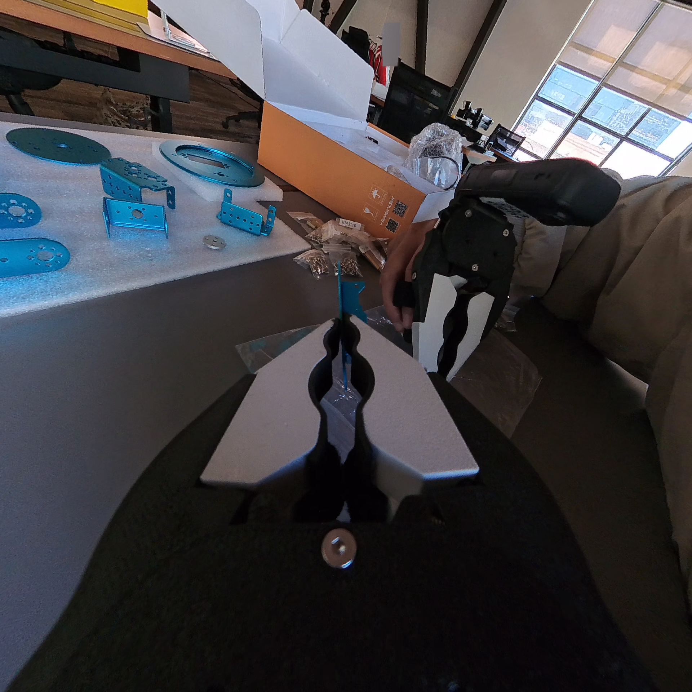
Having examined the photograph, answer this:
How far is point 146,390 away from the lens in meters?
0.174

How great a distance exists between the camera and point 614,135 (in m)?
4.372

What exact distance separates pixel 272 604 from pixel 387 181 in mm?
438

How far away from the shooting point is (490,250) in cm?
23.9

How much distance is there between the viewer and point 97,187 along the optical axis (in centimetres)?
28.1

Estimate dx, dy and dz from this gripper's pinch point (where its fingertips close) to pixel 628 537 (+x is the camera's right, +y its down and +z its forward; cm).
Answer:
(22.3, 16.6, 7.7)

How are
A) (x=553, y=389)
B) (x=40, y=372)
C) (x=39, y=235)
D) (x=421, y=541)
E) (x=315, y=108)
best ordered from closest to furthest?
(x=421, y=541) → (x=40, y=372) → (x=39, y=235) → (x=553, y=389) → (x=315, y=108)

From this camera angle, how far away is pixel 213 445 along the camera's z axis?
7.2 cm

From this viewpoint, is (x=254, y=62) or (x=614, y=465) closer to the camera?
(x=614, y=465)

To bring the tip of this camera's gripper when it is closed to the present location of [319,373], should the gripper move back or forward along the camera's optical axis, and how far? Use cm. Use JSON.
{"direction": "back", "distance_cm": 5.5}

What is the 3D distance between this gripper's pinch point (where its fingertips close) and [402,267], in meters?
0.137

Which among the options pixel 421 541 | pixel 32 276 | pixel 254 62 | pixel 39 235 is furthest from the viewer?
pixel 254 62

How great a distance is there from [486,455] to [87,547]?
6.44 inches

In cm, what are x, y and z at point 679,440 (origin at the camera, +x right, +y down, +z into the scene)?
(32.6, 9.3, 28.4)

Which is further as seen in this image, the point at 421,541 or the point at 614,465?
the point at 614,465

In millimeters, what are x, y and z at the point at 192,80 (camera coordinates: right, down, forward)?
(-1897, -3280, 3582)

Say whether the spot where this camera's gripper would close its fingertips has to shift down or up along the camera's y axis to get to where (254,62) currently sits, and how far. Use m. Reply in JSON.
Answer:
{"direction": "up", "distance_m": 0.388}

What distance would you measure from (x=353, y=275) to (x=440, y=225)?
13.2 cm

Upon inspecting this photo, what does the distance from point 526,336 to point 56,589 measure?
47.7 cm

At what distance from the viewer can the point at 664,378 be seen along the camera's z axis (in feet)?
1.087

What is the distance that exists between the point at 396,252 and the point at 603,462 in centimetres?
28.4

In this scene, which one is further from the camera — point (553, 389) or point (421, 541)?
point (553, 389)

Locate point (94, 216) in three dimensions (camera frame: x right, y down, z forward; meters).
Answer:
(-0.218, -0.113, 0.253)

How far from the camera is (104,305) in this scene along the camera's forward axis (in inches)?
7.98

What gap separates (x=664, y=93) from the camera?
395.7 centimetres

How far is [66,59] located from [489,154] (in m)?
2.628

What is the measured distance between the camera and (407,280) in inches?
10.09
